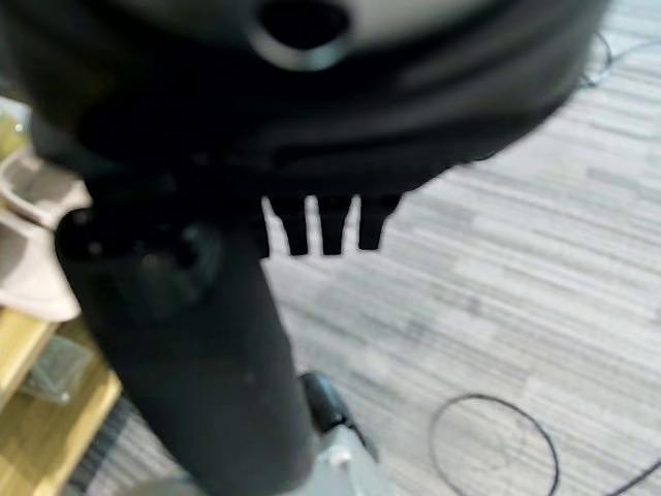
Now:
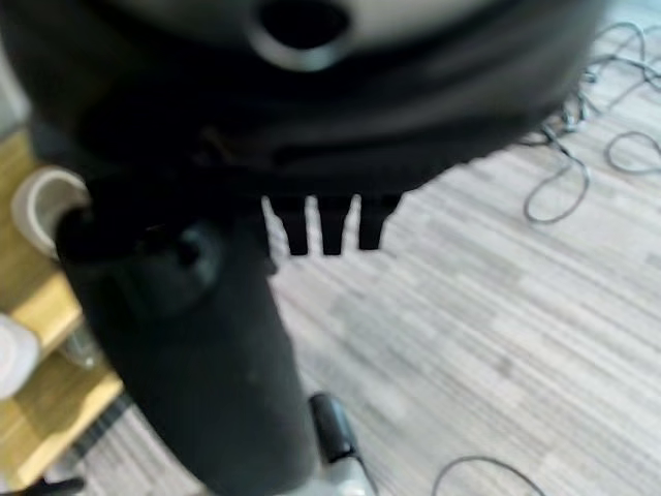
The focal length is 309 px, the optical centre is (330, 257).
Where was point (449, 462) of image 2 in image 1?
[439, 407]
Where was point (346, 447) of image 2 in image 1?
[338, 417]
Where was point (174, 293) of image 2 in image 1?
on the gripper
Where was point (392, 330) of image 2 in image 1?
[363, 296]
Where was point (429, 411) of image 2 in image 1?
[411, 365]
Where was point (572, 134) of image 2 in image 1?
hidden
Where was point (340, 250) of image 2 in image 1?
on the gripper
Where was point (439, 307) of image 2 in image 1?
[402, 264]
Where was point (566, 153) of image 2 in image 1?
hidden
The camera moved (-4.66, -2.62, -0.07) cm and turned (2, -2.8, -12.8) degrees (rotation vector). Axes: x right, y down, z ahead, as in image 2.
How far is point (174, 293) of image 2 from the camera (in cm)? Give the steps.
Match in image 1: it moves with the camera, so can't triangulate
Estimated depth ≈ 5.6 cm
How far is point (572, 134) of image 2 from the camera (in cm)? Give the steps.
Match in image 1: hidden, so can't triangulate
Estimated depth ≈ 68.0 cm
